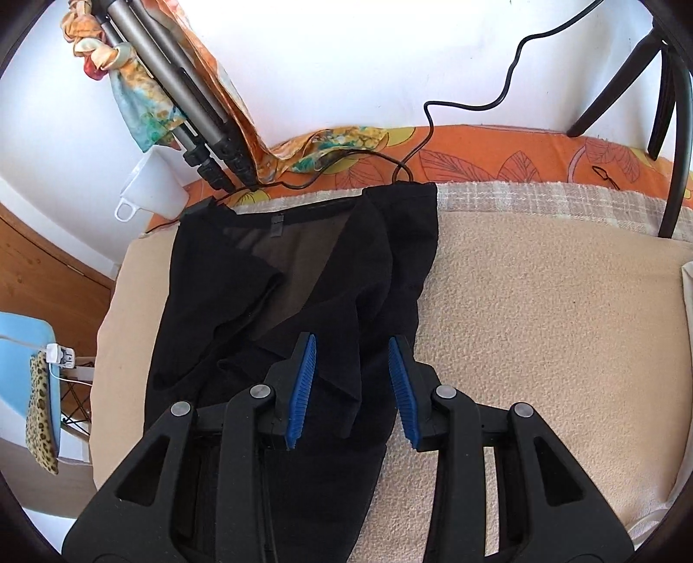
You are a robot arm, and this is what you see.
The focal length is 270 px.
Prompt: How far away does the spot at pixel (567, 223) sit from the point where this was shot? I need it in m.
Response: About 0.12 metres.

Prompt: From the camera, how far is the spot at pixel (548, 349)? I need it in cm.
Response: I'd estimate 10 centimetres.

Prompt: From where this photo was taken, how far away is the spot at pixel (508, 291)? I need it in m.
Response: Around 0.13 metres.

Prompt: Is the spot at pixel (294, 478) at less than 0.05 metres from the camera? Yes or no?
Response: no

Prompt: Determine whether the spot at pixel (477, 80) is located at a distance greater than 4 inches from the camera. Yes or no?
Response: yes

